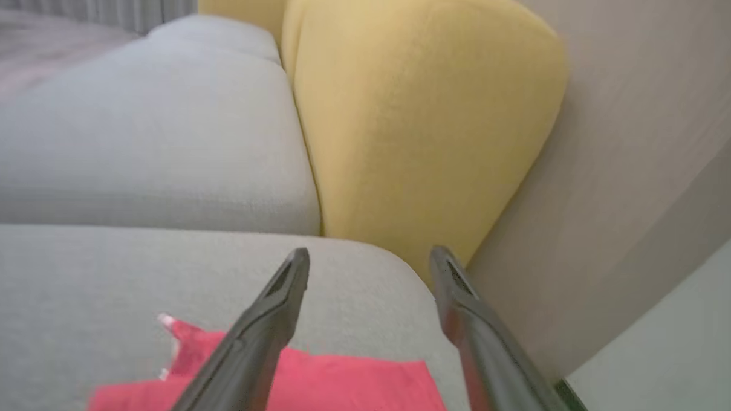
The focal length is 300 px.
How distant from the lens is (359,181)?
451mm

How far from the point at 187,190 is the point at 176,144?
0.125m

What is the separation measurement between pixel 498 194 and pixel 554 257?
131 millimetres

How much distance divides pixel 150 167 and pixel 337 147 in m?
0.284

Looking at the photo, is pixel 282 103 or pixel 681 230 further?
pixel 282 103

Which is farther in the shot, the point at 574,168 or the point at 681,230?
the point at 574,168

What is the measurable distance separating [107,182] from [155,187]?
5.8 centimetres

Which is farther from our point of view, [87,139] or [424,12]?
[87,139]

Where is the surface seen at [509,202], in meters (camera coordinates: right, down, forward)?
(0.264, -0.006, 0.549)

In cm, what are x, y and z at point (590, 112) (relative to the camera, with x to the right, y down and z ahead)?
(32.6, -13.6, 43.7)

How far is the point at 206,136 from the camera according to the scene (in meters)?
0.552

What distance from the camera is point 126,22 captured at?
2.637m

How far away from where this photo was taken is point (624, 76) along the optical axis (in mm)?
399

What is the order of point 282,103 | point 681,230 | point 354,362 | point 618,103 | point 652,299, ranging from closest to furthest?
point 354,362, point 681,230, point 618,103, point 652,299, point 282,103

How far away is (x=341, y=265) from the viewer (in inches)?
13.99

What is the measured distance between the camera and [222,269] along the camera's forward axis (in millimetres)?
292

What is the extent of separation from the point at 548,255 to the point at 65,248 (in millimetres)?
612

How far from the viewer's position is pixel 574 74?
0.466 m

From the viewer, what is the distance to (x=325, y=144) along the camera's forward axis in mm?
584

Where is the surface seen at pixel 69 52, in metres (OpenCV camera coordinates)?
(-1.976, -1.027, 1.973)

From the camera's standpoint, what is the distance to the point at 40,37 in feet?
7.040

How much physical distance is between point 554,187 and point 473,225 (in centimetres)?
13.8

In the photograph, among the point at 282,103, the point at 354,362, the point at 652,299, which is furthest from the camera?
the point at 282,103
